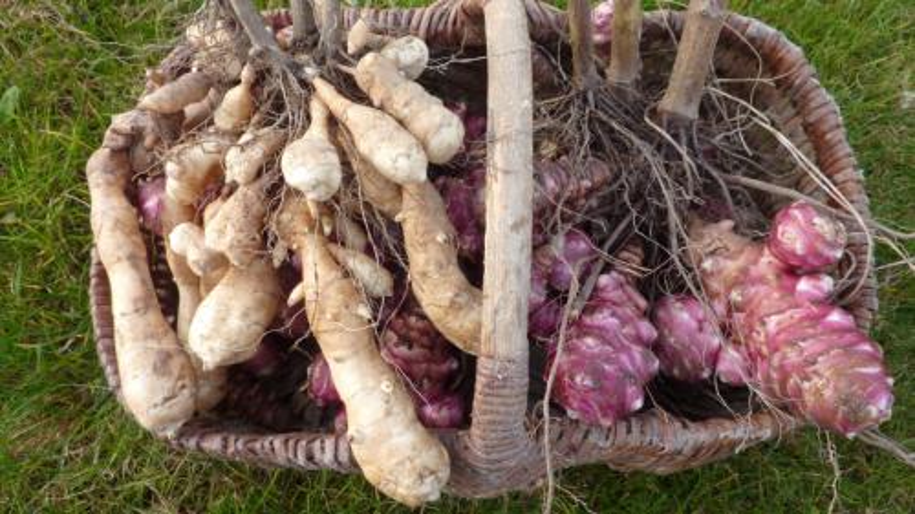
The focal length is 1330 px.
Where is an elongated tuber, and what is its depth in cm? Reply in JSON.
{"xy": [365, 377], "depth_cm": 69.2}
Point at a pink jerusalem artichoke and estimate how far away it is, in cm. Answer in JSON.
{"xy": [793, 324], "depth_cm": 70.0}
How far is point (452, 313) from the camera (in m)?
0.69
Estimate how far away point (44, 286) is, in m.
0.92
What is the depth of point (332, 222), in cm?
71.7
